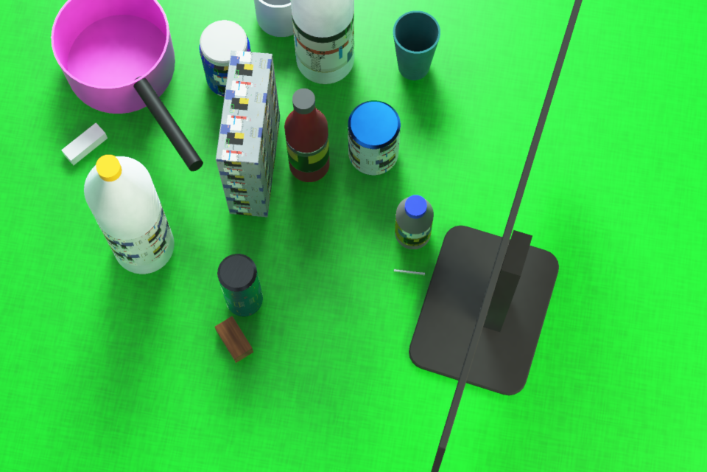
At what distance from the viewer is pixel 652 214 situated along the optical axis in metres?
2.08

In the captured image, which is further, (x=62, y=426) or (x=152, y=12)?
(x=152, y=12)

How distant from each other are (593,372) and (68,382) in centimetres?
73.4

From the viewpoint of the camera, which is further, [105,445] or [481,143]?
[481,143]

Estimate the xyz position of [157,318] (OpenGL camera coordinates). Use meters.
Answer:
(-0.277, -0.116, -2.032)

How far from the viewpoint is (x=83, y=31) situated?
217.1 cm

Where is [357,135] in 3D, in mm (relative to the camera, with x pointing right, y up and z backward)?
(6, 140, -2001)

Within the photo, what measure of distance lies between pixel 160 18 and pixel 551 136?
1.981ft

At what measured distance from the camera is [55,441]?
1.98 m

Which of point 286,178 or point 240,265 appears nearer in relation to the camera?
point 240,265

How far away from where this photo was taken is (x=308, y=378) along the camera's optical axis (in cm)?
200.3

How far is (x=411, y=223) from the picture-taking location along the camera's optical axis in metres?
1.98

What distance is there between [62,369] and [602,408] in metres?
0.76

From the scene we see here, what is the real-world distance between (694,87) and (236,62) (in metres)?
0.70

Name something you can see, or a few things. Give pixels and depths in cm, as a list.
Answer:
- can [240, 285]: 190.7 cm
- cup [415, 38]: 212.4 cm

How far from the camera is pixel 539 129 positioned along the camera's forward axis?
63.23 inches

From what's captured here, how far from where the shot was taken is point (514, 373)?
6.542 feet

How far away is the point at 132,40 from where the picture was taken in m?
2.17
